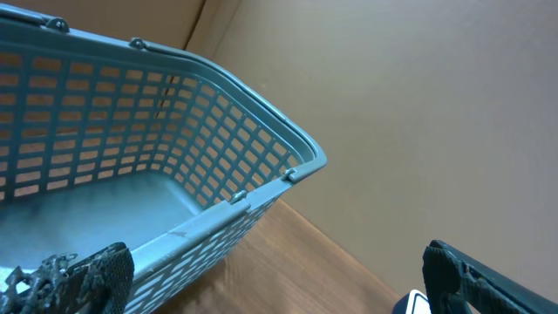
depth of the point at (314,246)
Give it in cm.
72.4 centimeters
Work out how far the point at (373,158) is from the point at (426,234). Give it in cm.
22.9 centimeters
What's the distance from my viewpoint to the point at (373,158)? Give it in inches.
27.7 inches
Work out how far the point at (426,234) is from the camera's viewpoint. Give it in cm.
69.6 centimeters
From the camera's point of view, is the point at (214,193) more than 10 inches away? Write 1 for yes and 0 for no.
1
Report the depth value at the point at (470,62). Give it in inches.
23.0 inches
